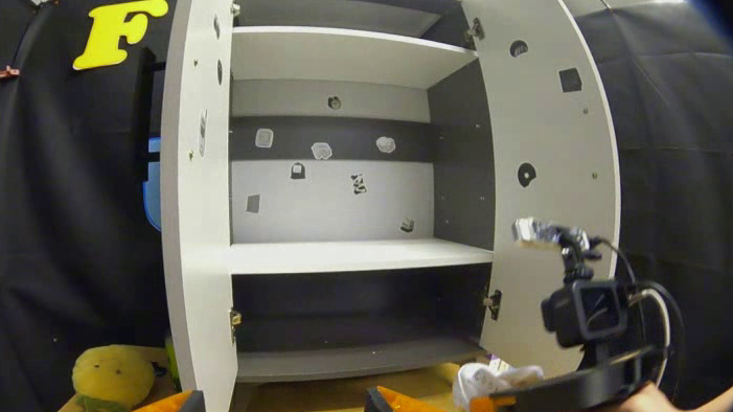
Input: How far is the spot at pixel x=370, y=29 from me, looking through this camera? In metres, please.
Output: 0.773 m
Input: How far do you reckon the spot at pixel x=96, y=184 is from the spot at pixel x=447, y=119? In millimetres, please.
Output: 908 mm
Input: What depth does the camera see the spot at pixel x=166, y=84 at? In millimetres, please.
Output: 206 mm
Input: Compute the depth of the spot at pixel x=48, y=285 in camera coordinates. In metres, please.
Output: 0.587 m
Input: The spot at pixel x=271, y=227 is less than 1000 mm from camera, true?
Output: yes
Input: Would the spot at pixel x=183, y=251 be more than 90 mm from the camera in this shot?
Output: yes
